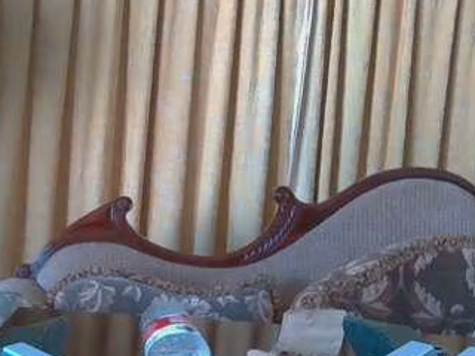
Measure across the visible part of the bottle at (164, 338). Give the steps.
Actual size ~ 6.3 cm
Endpoints: (143, 338), (202, 338)
Size in the image = 202 - 143 = 59 px
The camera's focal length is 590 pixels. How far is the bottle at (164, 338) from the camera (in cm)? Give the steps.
Distance from the camera = focal length * actual size / size in the image = 590 * 6.3 / 59 = 63.0 cm
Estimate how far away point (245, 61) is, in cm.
254.5
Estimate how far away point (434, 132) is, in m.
2.649
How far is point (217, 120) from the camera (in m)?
2.537
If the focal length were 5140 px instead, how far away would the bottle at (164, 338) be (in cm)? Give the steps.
Distance from the camera = focal length * actual size / size in the image = 5140 * 6.3 / 59 = 548.8 cm
